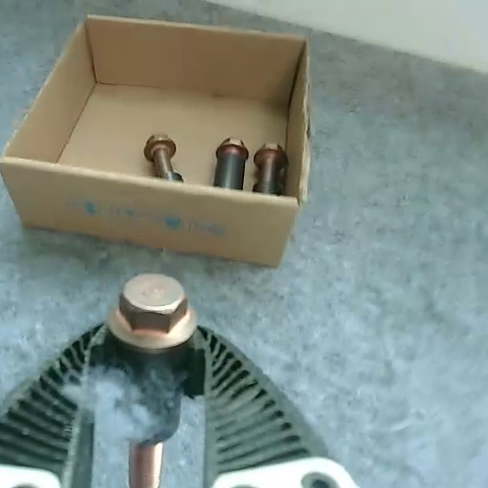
Q: Determine the physical width of the cardboard box at pixel (146, 218). Report lengths in mm. Digits only.
A: 159
Q: Out of the cardboard box at pixel (146, 218) and the bolt at pixel (153, 306), which one is the farther away?
A: cardboard box
